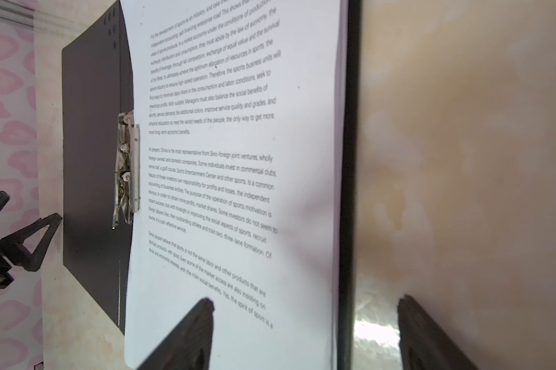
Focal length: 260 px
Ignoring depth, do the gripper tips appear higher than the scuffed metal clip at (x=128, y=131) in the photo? No.
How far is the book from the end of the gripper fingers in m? The book is located 0.146m from the end effector's fingertips.
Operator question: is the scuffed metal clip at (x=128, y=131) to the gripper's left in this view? yes
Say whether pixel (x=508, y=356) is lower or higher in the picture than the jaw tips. Pixel (x=508, y=356) is lower in the picture.
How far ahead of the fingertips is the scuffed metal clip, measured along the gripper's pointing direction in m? Along the gripper's pointing direction, the scuffed metal clip lies ahead of the fingertips by 0.168m.
